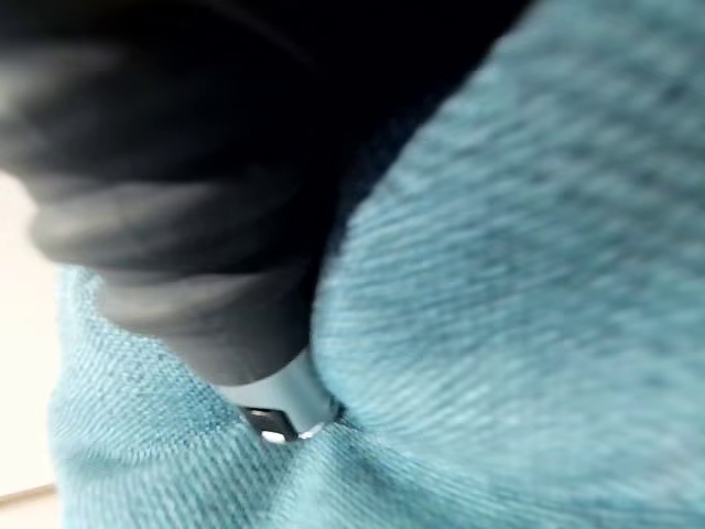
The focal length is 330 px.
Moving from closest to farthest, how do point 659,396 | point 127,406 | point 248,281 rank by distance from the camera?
point 659,396, point 248,281, point 127,406

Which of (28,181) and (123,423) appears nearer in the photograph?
(28,181)

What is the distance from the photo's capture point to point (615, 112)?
3.7cm

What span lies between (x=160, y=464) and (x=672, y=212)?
4.49 inches

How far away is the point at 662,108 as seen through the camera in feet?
0.11

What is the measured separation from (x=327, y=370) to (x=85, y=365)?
0.234 ft

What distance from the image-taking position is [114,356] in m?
0.09

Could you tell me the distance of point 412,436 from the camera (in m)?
0.07

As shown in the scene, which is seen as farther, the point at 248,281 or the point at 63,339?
the point at 63,339

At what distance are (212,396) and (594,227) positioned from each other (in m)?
0.09

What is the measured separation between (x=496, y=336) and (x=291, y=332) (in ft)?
0.14

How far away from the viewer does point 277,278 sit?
63 mm

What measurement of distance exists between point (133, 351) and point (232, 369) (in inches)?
1.45

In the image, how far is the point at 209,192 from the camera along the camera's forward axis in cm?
4.9

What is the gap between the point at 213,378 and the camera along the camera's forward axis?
7.8cm

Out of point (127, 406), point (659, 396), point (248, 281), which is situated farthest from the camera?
point (127, 406)

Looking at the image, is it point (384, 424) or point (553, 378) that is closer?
point (553, 378)

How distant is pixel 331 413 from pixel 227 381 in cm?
2.9

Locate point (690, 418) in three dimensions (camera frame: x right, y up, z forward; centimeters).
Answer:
(4.0, -1.6, 3.8)

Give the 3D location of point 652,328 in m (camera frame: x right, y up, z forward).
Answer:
(0.037, -0.006, 0.039)

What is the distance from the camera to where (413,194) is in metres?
0.05

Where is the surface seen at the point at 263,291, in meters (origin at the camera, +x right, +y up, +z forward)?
(-0.015, -0.003, 0.062)

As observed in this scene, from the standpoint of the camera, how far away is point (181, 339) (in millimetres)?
66
